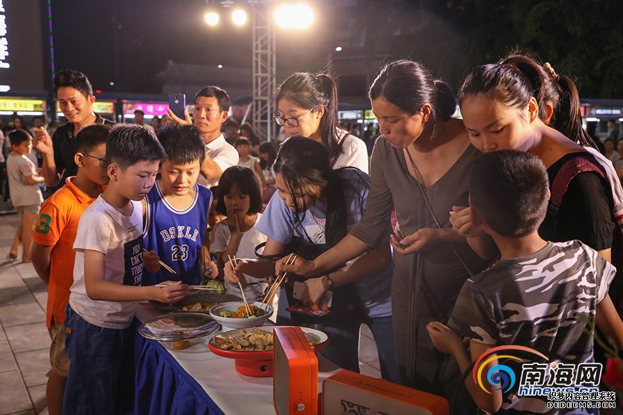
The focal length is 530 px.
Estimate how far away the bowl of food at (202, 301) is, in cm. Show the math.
Endpoints: (171, 307), (241, 299)
Physical size ≈ 27.3 cm
Size in the image = sqrt((241 - 171)^2 + (307 - 299)^2) = 70 px
Depth = focal length * physical size / size in the image = 530 * 27.3 / 70 = 206.7 cm
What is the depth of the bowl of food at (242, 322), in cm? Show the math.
Endpoints: (210, 315), (274, 312)
Physical size ≈ 21.6 cm
Size in the image = sqrt((274 - 210)^2 + (315 - 312)^2) = 64 px
Depth = focal length * physical size / size in the image = 530 * 21.6 / 64 = 178.9 cm
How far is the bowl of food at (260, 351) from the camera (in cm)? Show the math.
Endpoints: (207, 345), (325, 345)
Physical size ≈ 33.4 cm
Size in the image = 325 - 207 = 118 px
Depth = focal length * physical size / size in the image = 530 * 33.4 / 118 = 150.0 cm
